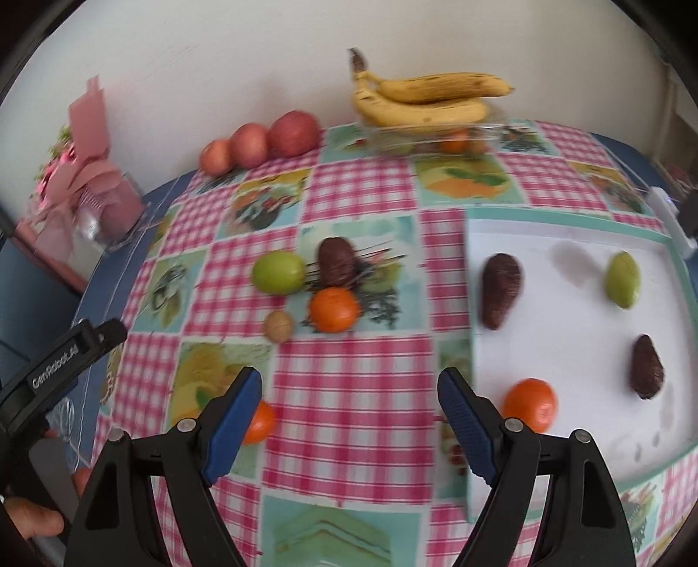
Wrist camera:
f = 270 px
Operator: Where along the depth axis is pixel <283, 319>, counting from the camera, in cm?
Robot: Pixel <283, 319> sits about 20.4cm away.
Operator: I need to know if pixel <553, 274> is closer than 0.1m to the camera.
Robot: no
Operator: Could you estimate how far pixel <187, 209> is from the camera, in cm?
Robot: The depth is 36.5cm.
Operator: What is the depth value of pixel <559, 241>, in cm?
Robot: Roughly 19.0cm from the viewpoint.
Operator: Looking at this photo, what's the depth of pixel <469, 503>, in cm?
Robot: Around 11.9cm.
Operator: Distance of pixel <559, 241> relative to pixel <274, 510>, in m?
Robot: Approximately 0.333m.
